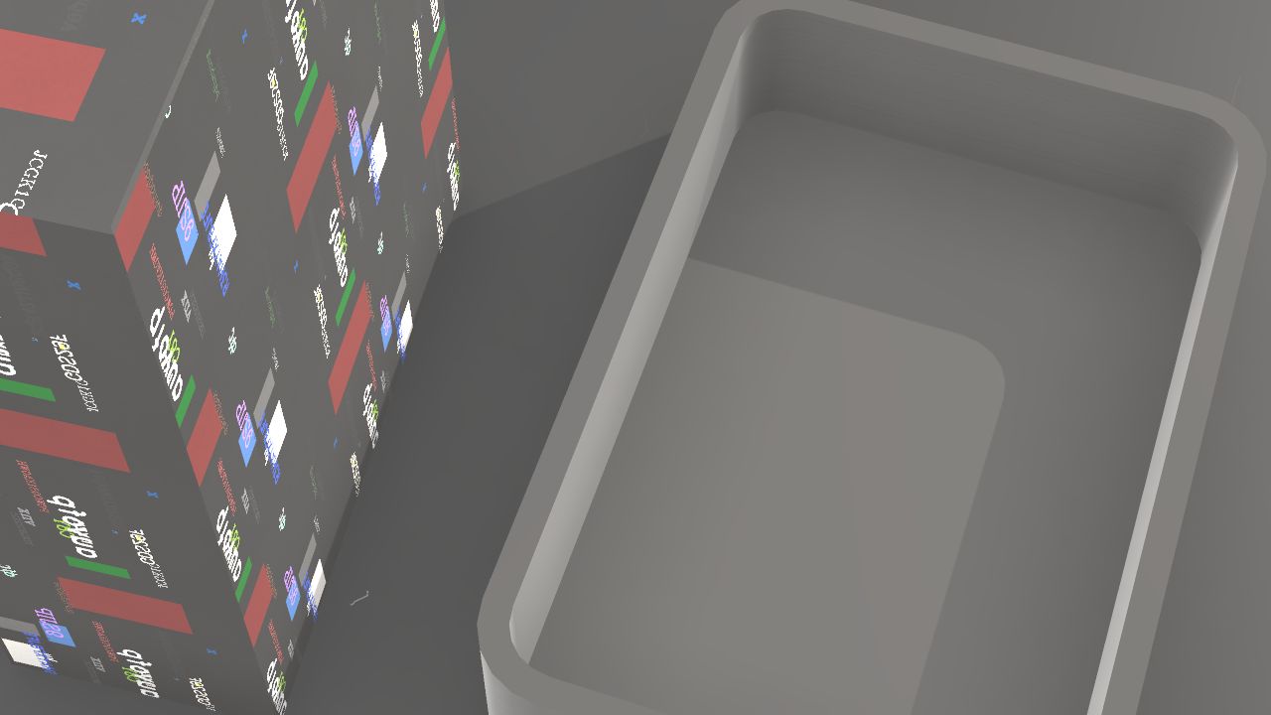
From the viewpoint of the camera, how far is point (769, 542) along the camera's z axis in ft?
1.883

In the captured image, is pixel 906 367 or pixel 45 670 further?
pixel 906 367

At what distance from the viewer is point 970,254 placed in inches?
24.34

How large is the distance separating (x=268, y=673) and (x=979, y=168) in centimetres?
23.9

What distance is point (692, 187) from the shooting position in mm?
594

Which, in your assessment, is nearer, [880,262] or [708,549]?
[708,549]

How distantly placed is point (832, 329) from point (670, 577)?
0.273 feet

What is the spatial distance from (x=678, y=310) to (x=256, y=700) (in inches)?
5.98

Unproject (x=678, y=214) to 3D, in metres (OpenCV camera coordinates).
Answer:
(0.011, -0.036, 0.585)

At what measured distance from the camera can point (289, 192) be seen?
46.8 cm

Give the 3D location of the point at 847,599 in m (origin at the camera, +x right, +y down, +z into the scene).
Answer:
(0.052, 0.059, 0.566)

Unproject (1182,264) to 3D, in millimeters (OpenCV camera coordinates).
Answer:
(145, -25, 617)

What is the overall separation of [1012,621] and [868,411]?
6.7cm

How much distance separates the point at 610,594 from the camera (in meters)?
0.567

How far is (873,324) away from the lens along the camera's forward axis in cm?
60.7

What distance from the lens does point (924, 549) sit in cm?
57.3

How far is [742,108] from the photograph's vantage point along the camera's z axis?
633 mm

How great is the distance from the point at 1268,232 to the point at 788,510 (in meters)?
0.158

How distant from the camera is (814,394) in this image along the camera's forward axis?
1.955 ft

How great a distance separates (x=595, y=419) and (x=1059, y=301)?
0.137 m
